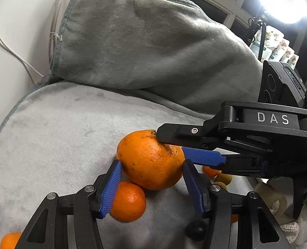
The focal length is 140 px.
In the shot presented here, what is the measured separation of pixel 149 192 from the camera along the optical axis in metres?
0.144

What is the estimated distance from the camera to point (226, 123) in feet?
0.211

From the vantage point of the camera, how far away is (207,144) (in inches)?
3.54

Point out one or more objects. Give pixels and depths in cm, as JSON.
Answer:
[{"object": "mandarin", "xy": [127, 202], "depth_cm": 10.1}, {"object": "grey blanket", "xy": [56, 146], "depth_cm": 13.7}, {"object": "large orange", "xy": [151, 159], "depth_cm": 11.1}]

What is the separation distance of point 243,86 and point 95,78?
313mm

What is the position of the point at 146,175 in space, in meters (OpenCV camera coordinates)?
(-0.006, 0.043, 0.110)

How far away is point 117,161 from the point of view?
0.111 m

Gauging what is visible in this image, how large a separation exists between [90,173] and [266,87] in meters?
0.223

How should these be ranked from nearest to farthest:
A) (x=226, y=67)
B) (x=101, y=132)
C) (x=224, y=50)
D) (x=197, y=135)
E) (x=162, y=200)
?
(x=197, y=135) < (x=162, y=200) < (x=101, y=132) < (x=224, y=50) < (x=226, y=67)

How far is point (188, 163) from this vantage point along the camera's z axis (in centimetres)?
10.8

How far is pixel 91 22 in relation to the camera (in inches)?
6.62

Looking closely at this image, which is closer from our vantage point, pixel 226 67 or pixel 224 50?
pixel 224 50

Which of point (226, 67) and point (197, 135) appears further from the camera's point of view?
point (226, 67)

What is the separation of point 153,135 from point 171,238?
0.115 metres

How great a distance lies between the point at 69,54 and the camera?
0.584 ft

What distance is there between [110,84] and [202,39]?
189 millimetres

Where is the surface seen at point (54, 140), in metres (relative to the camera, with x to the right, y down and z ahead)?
(-0.128, 0.020, 0.141)

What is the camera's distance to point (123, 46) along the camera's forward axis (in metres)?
0.202
